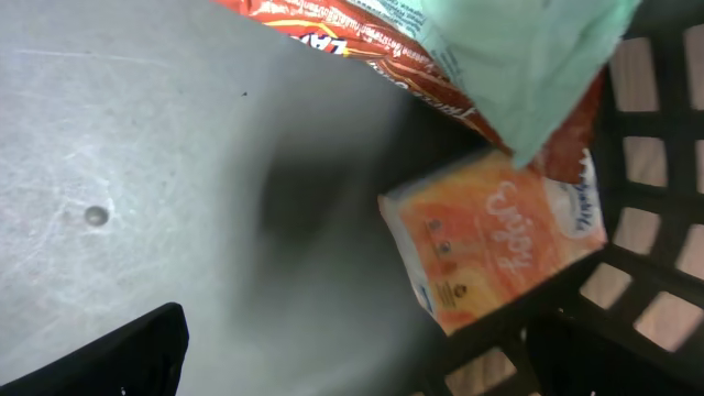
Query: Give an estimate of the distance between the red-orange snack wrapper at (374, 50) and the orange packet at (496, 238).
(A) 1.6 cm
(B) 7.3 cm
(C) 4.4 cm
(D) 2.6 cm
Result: B
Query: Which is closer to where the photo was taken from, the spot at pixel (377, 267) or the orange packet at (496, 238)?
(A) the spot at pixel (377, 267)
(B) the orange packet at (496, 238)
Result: B
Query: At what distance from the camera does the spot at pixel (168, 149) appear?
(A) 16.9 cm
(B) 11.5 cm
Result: B
